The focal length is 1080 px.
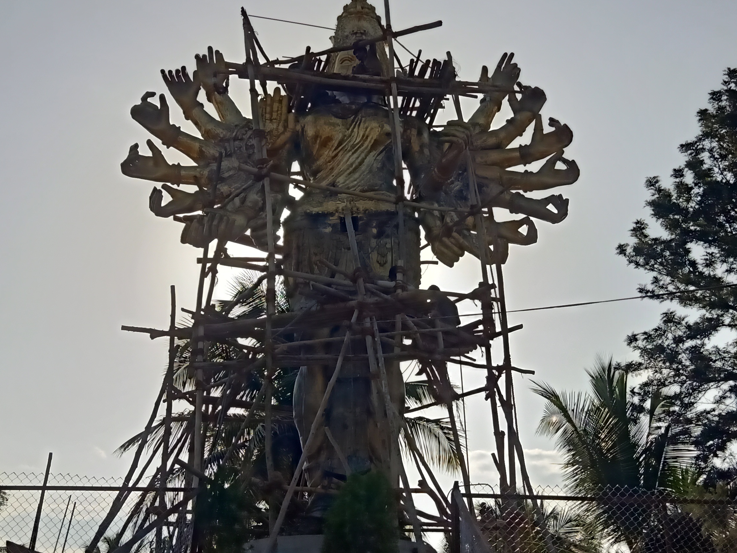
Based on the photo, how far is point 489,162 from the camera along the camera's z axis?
10175 millimetres

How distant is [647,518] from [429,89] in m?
4.42

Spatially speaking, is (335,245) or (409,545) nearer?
(409,545)

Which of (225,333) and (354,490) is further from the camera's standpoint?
(225,333)

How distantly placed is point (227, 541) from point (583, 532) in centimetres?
830

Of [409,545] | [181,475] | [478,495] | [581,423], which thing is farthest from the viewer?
[581,423]

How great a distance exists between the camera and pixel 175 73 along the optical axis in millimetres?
10092

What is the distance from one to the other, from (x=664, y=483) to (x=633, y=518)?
315 inches

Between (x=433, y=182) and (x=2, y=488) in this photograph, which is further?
(x=433, y=182)

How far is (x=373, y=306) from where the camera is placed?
28.7 ft

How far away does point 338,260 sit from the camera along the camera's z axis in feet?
31.4

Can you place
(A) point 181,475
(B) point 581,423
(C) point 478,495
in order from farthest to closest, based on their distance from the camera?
(B) point 581,423 > (A) point 181,475 > (C) point 478,495

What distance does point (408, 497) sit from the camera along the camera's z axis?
764cm

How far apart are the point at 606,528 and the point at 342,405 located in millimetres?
5363

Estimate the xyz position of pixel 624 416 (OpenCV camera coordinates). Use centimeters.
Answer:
(388, 211, 1630)

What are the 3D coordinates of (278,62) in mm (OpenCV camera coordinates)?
(-894, -2114, 10666)

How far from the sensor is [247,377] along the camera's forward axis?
31.9ft

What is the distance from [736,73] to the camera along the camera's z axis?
16476 millimetres

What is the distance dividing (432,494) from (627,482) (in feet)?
27.4

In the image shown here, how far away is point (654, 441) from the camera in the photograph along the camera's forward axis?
1581 centimetres

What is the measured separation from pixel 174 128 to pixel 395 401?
3.29 metres

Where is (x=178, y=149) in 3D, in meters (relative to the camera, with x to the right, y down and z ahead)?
(-1.78, -1.19, 10.15)

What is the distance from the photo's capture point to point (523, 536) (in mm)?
6958
